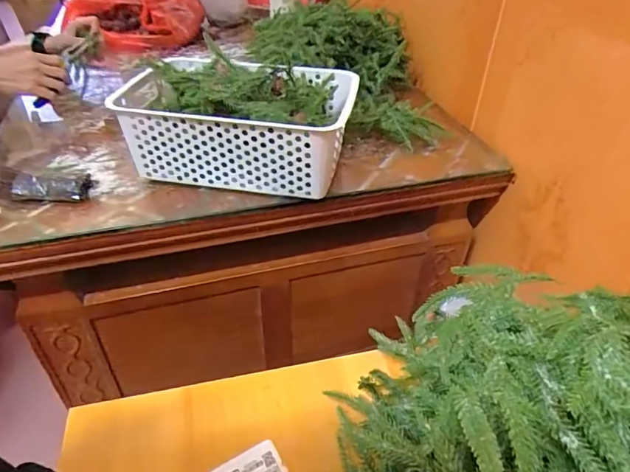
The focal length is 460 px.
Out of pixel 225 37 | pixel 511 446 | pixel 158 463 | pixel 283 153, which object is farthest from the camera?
pixel 225 37

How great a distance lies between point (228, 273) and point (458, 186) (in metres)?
0.384

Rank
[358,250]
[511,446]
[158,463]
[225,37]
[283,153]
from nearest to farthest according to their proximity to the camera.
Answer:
[511,446] < [158,463] < [283,153] < [358,250] < [225,37]

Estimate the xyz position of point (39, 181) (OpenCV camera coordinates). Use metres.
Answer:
(-0.370, -0.073, 0.619)

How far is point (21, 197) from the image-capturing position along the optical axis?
618 millimetres

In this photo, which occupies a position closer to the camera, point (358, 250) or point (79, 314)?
point (79, 314)

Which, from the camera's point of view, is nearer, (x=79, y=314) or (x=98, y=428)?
(x=98, y=428)

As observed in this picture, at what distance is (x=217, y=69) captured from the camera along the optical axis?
0.695 metres

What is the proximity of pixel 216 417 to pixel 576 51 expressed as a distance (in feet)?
2.077

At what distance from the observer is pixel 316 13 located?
3.285 ft

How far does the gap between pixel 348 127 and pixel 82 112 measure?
0.483 metres

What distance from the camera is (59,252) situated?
57.9cm

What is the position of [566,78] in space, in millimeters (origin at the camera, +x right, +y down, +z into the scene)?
(355, -222, 649)

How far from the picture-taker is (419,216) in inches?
32.37

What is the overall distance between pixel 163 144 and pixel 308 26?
49.2 cm

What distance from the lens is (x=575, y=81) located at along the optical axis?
2.097 feet

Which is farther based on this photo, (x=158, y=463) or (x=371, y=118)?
(x=371, y=118)

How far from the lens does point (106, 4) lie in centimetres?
128.0

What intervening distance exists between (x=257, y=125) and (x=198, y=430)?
1.126 ft

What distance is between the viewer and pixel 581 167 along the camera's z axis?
697 mm

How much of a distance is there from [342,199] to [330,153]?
89 millimetres

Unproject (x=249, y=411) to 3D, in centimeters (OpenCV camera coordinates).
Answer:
(-6.0, 16.3, 42.6)

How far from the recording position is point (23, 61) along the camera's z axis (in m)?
0.769
